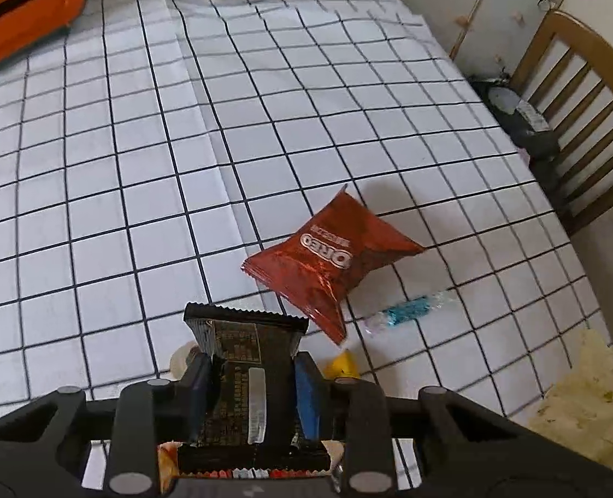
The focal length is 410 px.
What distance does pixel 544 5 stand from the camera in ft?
2.366

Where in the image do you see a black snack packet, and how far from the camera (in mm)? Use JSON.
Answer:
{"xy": [242, 360], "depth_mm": 147}

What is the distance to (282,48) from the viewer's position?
41.7cm

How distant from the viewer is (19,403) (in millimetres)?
213

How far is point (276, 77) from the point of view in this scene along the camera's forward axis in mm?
391

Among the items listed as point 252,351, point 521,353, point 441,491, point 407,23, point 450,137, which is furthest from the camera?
point 407,23

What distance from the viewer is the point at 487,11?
71.2cm

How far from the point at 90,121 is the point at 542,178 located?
3.080 feet

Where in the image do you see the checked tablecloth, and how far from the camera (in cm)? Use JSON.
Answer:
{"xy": [91, 207], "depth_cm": 29.0}

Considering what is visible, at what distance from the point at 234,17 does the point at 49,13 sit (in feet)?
0.724

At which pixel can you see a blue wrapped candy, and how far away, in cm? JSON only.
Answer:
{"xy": [409, 312], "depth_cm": 29.7}

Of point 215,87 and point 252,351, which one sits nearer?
point 252,351

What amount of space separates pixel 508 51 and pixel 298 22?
2.238ft

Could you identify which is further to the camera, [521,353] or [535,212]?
[535,212]

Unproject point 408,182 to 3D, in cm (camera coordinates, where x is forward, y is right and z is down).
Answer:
(35.8, 9.3, -5.9)

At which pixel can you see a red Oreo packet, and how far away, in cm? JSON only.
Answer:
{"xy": [329, 257], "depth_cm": 25.6}

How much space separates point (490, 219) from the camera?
359mm

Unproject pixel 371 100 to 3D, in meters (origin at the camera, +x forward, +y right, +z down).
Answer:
(0.400, 0.069, -0.152)

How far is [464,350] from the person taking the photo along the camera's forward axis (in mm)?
294

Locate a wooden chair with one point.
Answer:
(594, 115)

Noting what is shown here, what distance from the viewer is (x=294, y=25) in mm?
443

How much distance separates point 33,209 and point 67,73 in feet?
0.573
